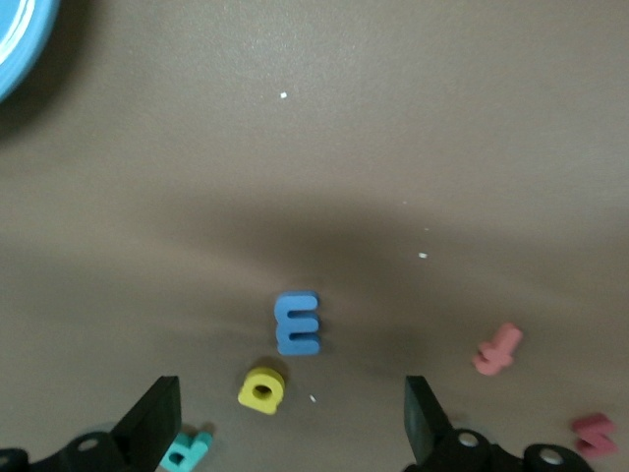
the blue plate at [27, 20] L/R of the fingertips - Left.
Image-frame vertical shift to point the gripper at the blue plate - Up.
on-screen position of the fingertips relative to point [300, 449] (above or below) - Above.
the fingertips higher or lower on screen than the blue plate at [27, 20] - Lower.
